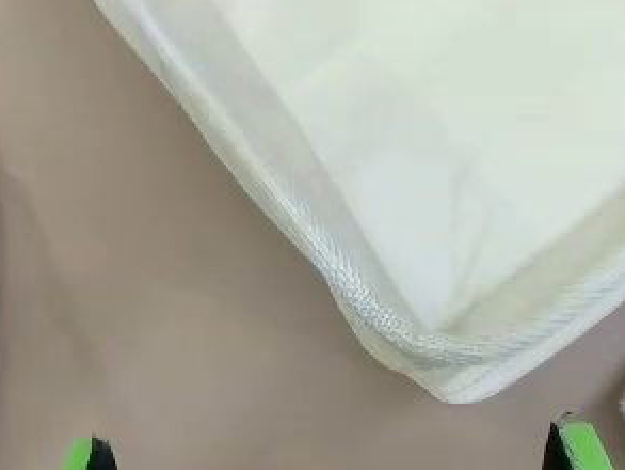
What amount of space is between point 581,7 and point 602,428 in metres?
0.18

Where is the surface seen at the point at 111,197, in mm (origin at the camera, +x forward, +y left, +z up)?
(339, 90, 17)

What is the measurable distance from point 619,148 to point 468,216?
0.07 metres

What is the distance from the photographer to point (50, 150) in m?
0.35

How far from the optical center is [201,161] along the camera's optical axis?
33.5 cm

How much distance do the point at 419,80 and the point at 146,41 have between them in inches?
5.68

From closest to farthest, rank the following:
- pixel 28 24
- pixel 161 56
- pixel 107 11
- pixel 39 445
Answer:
pixel 161 56 < pixel 107 11 < pixel 39 445 < pixel 28 24

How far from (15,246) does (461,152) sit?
0.676 feet

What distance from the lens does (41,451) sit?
0.33 metres

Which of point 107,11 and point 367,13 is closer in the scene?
point 107,11

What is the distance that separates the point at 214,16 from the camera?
13.09 inches

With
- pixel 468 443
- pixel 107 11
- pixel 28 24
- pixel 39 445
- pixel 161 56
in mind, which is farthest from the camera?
pixel 28 24

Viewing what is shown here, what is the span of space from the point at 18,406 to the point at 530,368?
22.5 centimetres

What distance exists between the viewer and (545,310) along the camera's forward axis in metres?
0.17

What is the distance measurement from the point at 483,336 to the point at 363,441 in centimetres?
14.5

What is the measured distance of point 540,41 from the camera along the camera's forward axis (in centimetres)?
31.3

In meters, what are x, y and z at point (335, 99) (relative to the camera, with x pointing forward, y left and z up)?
(0.324, -0.010, 0.057)

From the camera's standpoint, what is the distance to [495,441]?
296mm

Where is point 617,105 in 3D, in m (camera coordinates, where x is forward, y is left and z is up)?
(0.303, -0.128, 0.054)

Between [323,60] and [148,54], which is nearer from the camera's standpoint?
[148,54]

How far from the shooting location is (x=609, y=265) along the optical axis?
0.553ft

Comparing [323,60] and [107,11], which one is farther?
[323,60]

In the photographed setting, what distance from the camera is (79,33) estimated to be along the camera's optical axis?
35.6 centimetres
